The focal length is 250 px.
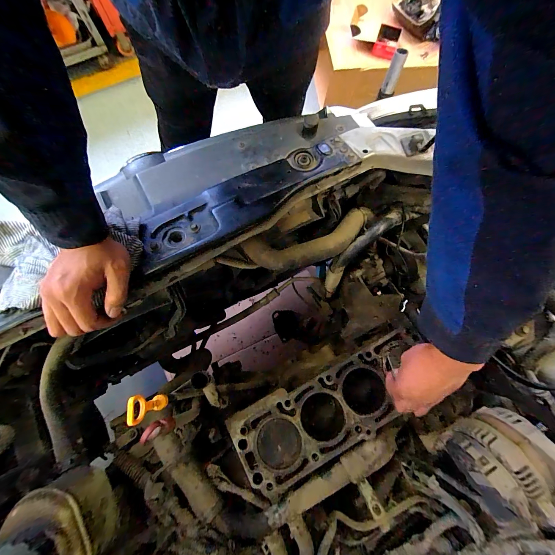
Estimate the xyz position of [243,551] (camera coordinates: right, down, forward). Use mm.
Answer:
(-58, 460, 420)

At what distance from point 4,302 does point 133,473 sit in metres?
0.388

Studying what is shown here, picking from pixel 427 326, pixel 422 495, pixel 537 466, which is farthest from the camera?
pixel 422 495

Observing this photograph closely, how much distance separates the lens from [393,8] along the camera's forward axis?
1230 mm

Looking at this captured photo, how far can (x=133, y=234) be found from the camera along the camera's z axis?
1.204 feet

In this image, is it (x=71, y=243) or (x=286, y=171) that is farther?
(x=286, y=171)

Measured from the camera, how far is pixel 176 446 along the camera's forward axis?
1.454 feet

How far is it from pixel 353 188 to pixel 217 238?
28.9 cm

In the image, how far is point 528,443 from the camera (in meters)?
0.413

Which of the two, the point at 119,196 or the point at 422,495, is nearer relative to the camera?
the point at 119,196

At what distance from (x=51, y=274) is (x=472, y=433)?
711mm

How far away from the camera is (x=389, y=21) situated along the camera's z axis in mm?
1241

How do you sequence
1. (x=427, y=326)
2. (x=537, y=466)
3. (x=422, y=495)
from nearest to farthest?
1. (x=427, y=326)
2. (x=537, y=466)
3. (x=422, y=495)

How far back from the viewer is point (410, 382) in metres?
0.399

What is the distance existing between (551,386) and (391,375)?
1.025 ft

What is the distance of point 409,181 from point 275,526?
2.267ft

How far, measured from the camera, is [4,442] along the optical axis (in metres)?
0.341

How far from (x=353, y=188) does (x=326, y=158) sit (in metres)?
0.093

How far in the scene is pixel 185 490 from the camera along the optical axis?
0.435 meters

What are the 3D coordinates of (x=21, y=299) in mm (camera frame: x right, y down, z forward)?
(-344, 30, 336)

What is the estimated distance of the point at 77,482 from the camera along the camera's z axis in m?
0.317

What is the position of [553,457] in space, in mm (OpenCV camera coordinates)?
(433, 282, 394)

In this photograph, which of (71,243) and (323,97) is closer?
(71,243)
